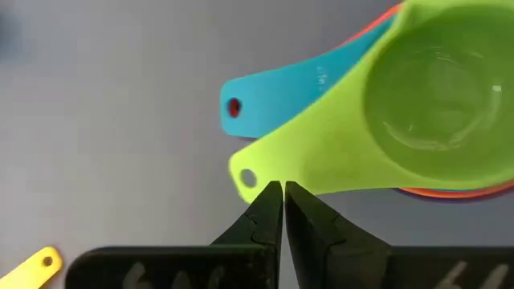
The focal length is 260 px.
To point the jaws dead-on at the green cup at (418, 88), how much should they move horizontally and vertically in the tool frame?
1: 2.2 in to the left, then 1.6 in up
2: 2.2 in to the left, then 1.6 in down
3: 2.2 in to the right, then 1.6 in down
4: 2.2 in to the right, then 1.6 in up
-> 4
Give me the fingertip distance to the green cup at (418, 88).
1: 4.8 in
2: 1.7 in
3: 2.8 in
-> 3
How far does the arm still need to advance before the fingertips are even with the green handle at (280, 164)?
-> 0.6 in
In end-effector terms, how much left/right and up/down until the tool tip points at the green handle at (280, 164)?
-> 0.0 in to the left, then 0.2 in up
